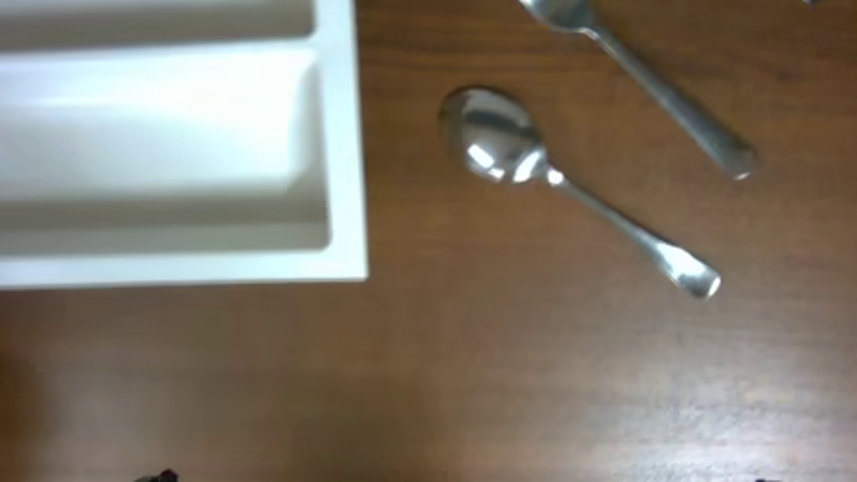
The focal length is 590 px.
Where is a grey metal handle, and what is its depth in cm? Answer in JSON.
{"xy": [730, 151], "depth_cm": 33.6}
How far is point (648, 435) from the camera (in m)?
0.378
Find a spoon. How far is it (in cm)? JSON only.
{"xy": [492, 137], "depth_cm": 33.7}
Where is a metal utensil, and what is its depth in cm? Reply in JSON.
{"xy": [548, 2], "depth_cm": 32.1}
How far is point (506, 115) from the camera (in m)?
0.334
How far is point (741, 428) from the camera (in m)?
0.375
